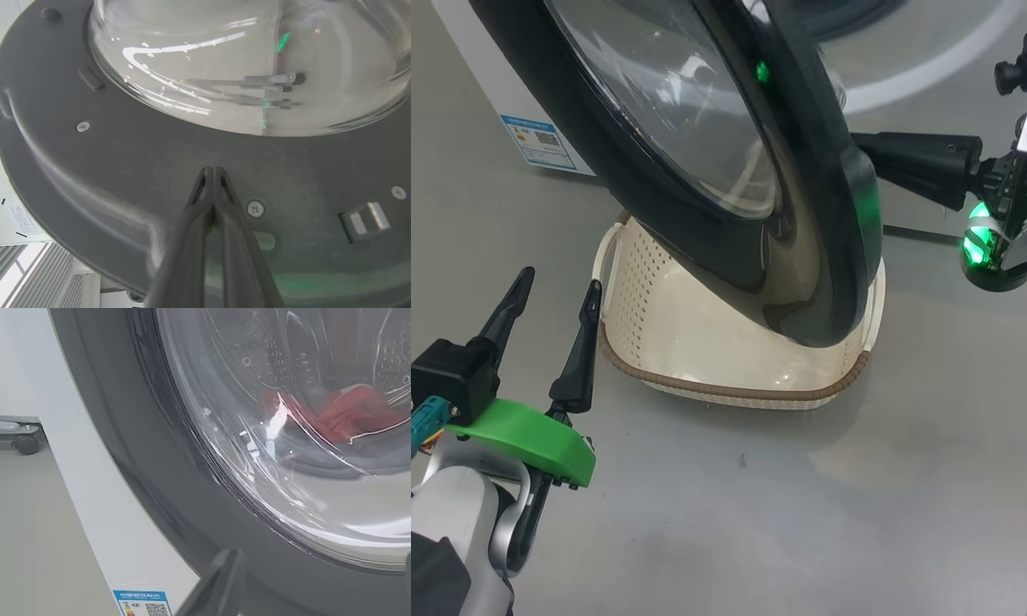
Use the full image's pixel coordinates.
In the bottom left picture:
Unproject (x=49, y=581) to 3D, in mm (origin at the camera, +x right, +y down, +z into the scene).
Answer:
(-239, 193, 729)

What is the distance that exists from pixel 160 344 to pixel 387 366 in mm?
205

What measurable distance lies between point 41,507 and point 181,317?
2.186 feet

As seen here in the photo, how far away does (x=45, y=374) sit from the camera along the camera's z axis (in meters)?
0.372

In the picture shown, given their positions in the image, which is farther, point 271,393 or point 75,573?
point 75,573

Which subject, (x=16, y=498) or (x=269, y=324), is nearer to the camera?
(x=269, y=324)

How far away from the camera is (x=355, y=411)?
0.399 m

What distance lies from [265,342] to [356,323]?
0.282 ft

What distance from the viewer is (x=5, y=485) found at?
3.282 feet

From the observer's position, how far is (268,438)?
39.8cm

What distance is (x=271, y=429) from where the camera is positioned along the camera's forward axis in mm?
403

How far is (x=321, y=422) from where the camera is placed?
0.412 m

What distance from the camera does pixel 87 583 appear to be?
709mm

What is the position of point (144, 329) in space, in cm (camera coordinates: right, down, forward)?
(-3.9, -9.2, 31.8)

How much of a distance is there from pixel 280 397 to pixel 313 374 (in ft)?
0.131

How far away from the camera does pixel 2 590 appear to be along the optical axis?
2.404 feet
